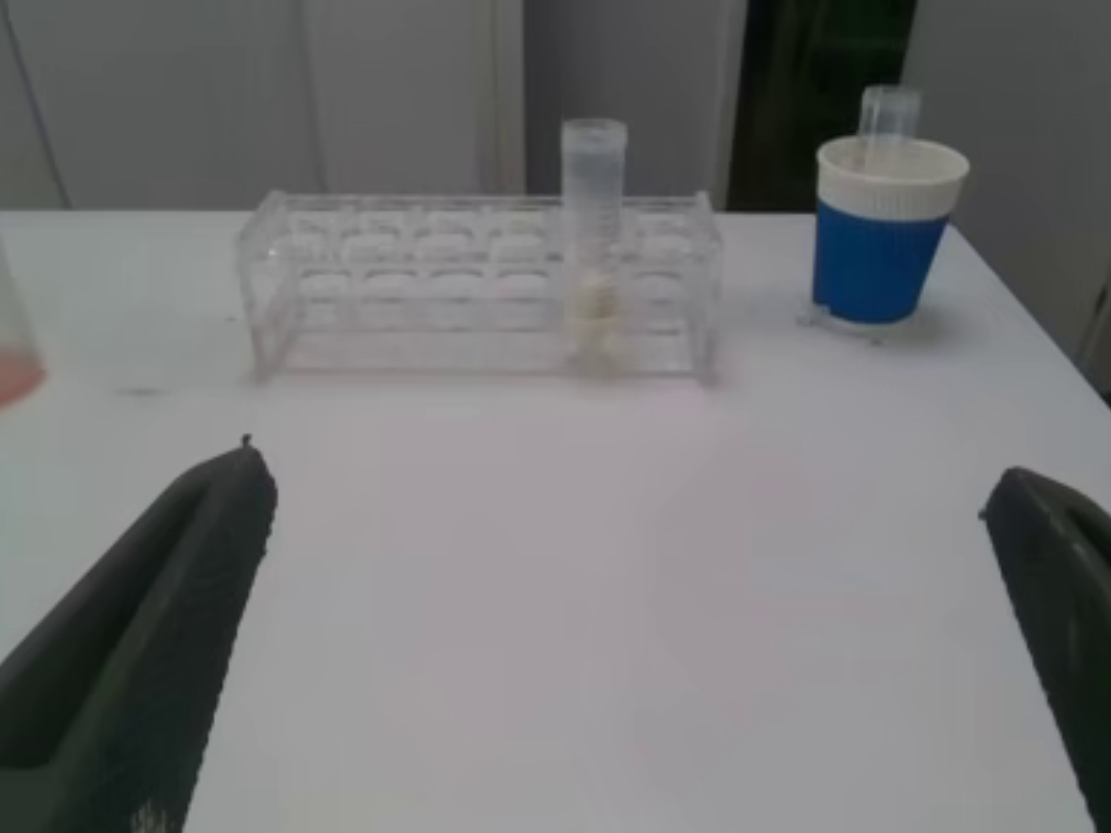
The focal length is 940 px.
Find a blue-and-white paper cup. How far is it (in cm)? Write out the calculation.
Position in the image: (883, 212)
Edge pixels: (888, 323), (893, 144)
Size in the image = sqrt((893 - 888)**2 + (323 - 144)**2) = 179 px
Actual size ~ 9.5 cm
Depth = focal length * actual size / size in the image = 940 * 9.5 / 179 = 49.9 cm
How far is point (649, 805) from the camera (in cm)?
28.9
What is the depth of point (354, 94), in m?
1.256
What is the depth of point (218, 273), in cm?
59.5
